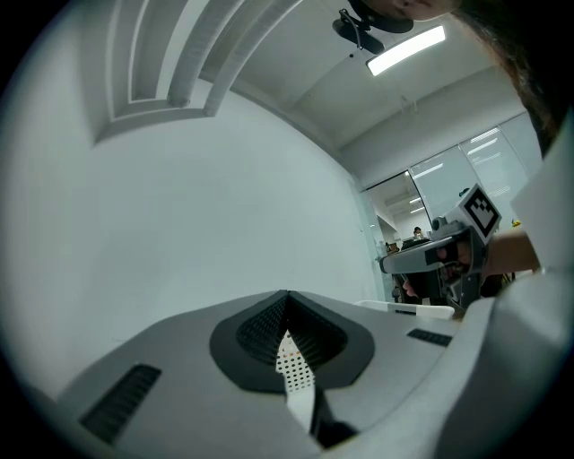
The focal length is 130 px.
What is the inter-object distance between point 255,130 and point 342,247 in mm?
1199

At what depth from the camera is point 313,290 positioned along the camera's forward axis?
762 mm

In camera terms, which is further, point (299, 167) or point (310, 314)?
point (299, 167)

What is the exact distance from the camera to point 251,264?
574 millimetres

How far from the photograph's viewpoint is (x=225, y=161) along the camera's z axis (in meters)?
0.636

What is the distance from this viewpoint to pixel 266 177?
0.800m

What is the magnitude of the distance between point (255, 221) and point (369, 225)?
1946 mm

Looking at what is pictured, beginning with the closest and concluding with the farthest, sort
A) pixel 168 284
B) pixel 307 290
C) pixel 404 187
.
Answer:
1. pixel 168 284
2. pixel 307 290
3. pixel 404 187

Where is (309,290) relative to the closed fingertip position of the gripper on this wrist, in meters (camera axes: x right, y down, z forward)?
(0.123, 0.315, 0.638)

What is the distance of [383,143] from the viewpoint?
219.9 centimetres

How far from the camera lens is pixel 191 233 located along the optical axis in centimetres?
44.9

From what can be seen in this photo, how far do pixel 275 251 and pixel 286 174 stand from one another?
57.8 centimetres

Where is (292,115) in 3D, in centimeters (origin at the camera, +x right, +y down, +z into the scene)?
(8.5, -180.7, 180.4)

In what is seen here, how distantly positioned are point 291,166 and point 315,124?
201.3cm

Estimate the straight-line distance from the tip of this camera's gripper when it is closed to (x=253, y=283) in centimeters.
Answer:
50.4

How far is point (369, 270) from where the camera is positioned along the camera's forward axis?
1488 mm

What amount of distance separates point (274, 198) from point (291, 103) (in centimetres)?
188.5

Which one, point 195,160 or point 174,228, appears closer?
point 174,228

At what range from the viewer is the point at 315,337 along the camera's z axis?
6.8 centimetres

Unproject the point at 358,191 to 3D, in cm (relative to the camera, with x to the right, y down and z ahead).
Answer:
(120.2, -61.7, 210.9)

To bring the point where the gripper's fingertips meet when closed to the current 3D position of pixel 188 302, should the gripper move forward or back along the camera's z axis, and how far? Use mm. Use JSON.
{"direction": "forward", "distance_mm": 261}

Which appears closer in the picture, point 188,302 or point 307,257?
point 188,302

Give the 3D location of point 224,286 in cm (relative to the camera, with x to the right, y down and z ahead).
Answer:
(-24.3, 22.8, 47.1)

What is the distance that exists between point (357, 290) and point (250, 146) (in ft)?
4.874

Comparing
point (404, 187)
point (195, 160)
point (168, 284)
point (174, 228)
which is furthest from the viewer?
point (404, 187)

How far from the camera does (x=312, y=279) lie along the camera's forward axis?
0.788 meters

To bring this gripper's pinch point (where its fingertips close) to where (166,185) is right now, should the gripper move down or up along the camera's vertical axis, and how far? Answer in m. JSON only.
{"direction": "up", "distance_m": 0.223}
